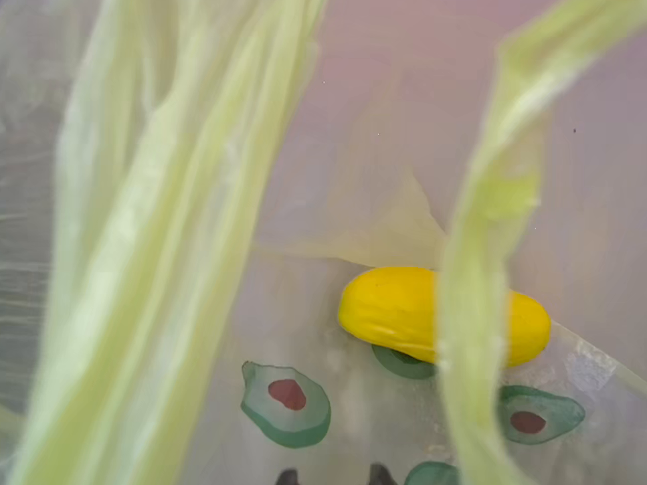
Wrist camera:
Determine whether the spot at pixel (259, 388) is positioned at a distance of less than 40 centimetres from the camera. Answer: yep
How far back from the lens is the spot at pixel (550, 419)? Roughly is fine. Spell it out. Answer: twenty-seven centimetres
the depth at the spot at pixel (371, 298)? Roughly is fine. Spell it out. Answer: twenty-eight centimetres
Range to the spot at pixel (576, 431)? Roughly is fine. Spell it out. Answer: twenty-six centimetres
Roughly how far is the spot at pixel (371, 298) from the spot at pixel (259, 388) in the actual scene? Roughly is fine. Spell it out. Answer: nine centimetres
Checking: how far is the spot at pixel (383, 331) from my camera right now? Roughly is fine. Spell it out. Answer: twenty-seven centimetres
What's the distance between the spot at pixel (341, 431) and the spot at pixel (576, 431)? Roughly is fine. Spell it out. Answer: fourteen centimetres
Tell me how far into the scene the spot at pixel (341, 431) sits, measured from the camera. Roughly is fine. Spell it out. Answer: twenty-six centimetres
